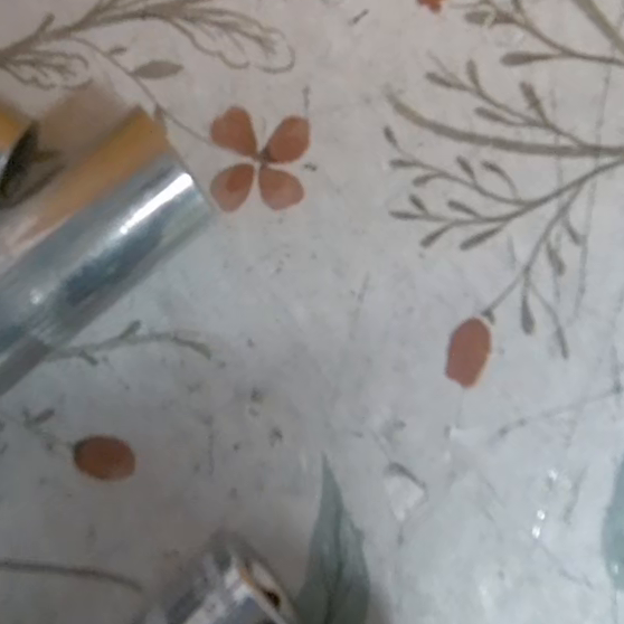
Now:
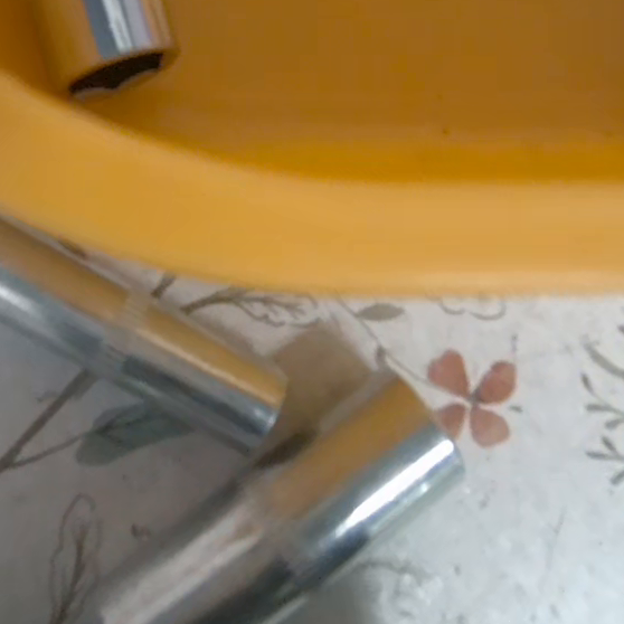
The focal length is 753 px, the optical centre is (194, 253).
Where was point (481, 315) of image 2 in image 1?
[268, 68]
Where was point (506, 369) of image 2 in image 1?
[298, 125]
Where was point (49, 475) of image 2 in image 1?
out of view
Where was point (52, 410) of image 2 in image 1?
out of view
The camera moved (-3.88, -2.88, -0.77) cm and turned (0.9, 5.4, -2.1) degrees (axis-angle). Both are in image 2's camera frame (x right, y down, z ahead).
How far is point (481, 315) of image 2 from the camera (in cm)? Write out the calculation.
Match in image 1: (268, 68)
Lens distortion: small, but non-square pixels can throw off triangulation
Estimated depth ≈ 10.5 cm
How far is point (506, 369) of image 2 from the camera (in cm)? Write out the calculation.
Match in image 1: (298, 125)
Lens distortion: small, but non-square pixels can throw off triangulation
Estimated depth ≈ 10.5 cm
